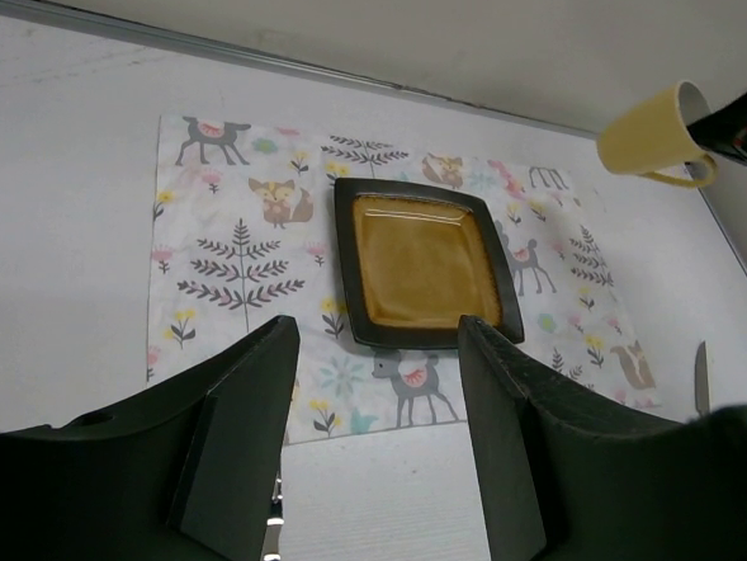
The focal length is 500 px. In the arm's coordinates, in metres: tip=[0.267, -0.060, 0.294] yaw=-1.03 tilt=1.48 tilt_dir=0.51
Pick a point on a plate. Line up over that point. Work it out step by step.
Plate: pixel (422, 262)
Spot straight below the gripper: (250, 488)
Error right in the image ≈ 0.147 m
Error up in the image ≈ 0.237 m
Image right, in the arm's axes = (cos(yaw), sin(yaw)) = (cos(-1.03), sin(-1.03)) = (0.515, -0.857)
Image up, in the arm's axes = (-sin(yaw), cos(yaw)) = (0.857, 0.515)
Move = error right · image right + error up · image up = 0.147 · (0.515, -0.857) + 0.237 · (0.857, 0.515) = (0.279, -0.004) m
New position = tip + move = (0.267, -0.060) + (0.279, -0.004) = (0.546, -0.064) m
Distance to move = √(0.279² + (-0.004)²) = 0.279 m
Lined up before moving (within 0.02 m)? 0.279 ≥ 0.02, so no
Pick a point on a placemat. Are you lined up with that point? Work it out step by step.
Placemat: pixel (245, 240)
Spot straight below the gripper: (250, 488)
Error right in the image ≈ -0.039 m
Error up in the image ≈ 0.219 m
Image right, in the arm's axes = (cos(yaw), sin(yaw)) = (cos(-1.03), sin(-1.03)) = (0.515, -0.857)
Image up, in the arm's axes = (-sin(yaw), cos(yaw)) = (0.857, 0.515)
Move = error right · image right + error up · image up = -0.039 · (0.515, -0.857) + 0.219 · (0.857, 0.515) = (0.168, 0.146) m
New position = tip + move = (0.267, -0.060) + (0.168, 0.146) = (0.435, 0.086) m
Distance to move = √(0.168² + 0.146²) = 0.223 m
Lined up (within 0.02 m)? 0.223 ≥ 0.02, so no
